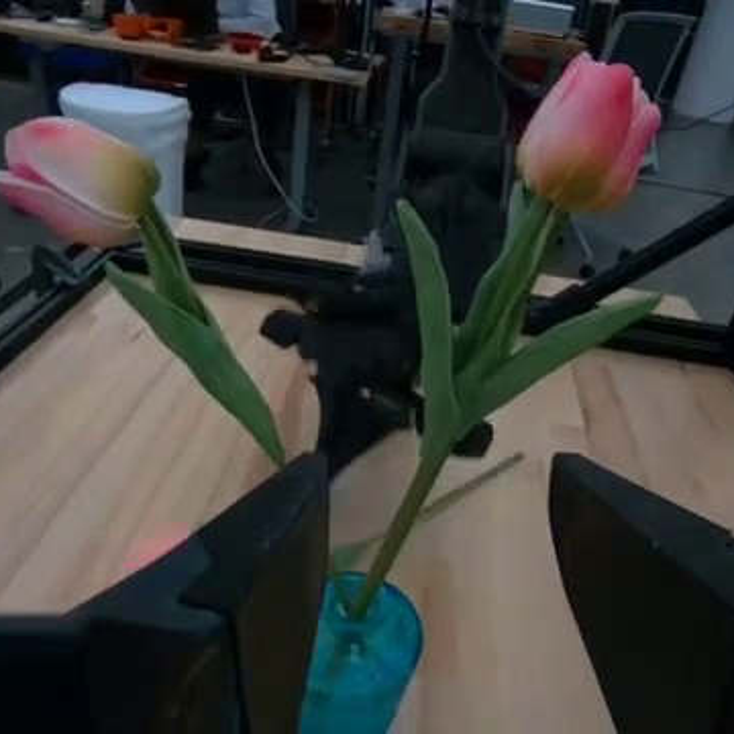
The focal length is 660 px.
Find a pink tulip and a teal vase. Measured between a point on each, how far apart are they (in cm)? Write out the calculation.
Pink tulip: at (594, 125), depth ≈ 20.7 cm
Teal vase: at (368, 649), depth ≈ 31.1 cm
Difference in the image plane ≈ 22.1 cm
Depth difference = 31.1 − 20.7 = 10.4 cm
Distance = √(difference in the image plane² + depth difference²) = √(22.1² + 10.4²) = 24.4 cm
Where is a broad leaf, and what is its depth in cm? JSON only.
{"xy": [190, 339], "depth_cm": 23.0}
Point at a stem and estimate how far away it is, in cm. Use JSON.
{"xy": [431, 459], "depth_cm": 26.4}
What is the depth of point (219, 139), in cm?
336.6
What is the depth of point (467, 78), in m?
0.456
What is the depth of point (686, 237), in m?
0.689
